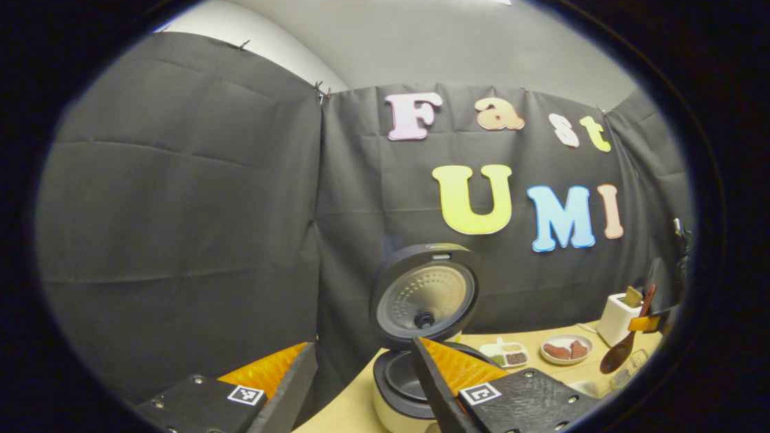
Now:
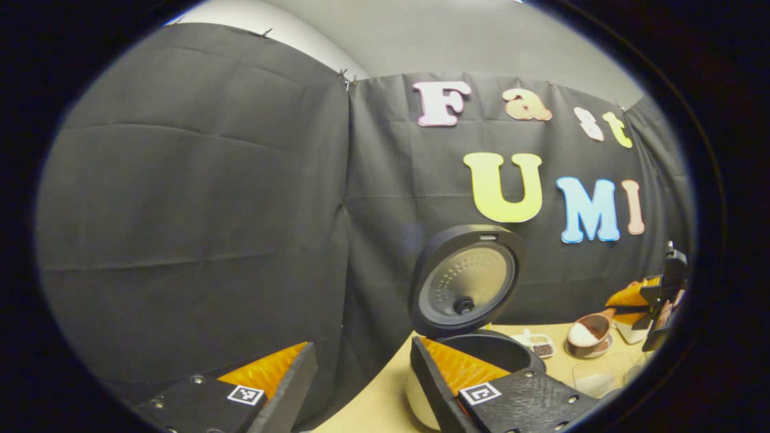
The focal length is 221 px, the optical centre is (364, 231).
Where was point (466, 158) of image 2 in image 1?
[435, 172]
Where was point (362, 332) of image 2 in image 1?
[337, 343]
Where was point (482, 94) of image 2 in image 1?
[454, 104]
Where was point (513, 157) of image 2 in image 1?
[483, 168]
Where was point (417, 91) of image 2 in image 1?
[389, 104]
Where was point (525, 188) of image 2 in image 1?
[494, 199]
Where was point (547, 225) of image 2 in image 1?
[517, 235]
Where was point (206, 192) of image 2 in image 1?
[180, 210]
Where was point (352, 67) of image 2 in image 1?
[329, 79]
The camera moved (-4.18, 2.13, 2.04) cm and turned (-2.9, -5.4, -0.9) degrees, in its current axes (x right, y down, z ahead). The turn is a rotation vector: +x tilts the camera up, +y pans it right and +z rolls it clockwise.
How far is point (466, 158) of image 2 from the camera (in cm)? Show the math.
Same point in image 1: (435, 172)
Lens distortion: too large to triangulate
Depth by eye ≈ 81.6 cm
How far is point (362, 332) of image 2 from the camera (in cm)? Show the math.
Same point in image 1: (337, 343)
Lens distortion: too large to triangulate
Depth by eye ≈ 96.8 cm
